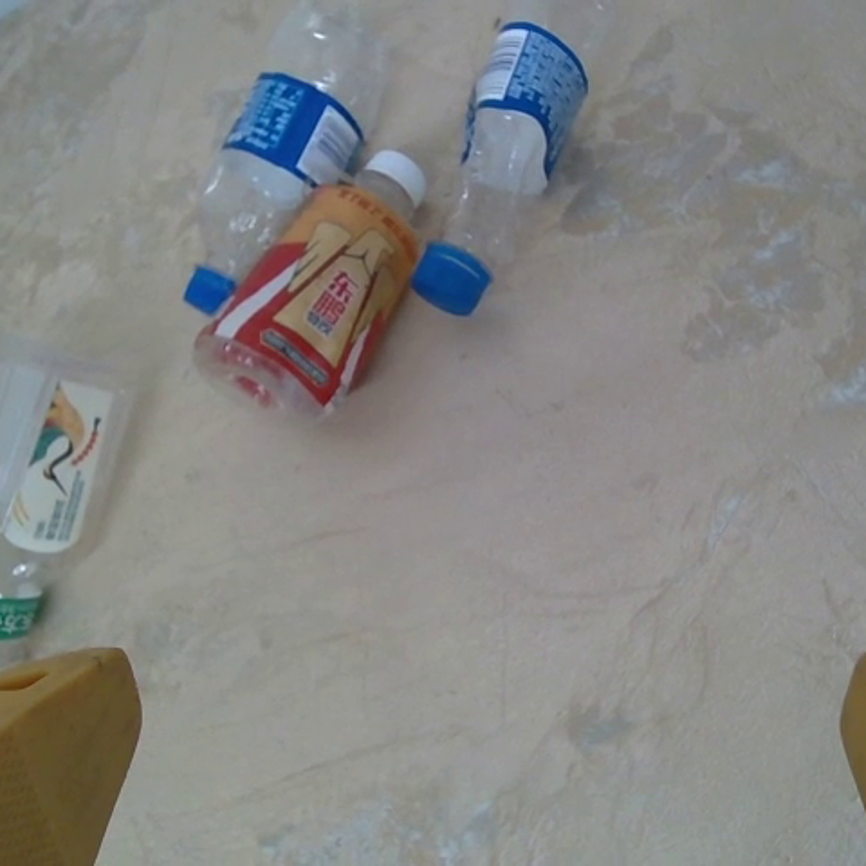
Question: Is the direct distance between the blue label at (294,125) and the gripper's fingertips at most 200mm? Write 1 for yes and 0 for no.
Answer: 0

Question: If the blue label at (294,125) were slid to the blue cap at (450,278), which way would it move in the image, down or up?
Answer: down

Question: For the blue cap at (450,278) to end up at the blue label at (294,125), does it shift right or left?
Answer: left

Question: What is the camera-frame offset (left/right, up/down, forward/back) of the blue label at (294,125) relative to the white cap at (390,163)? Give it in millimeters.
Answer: left: 43mm; up: 15mm; back: 7mm

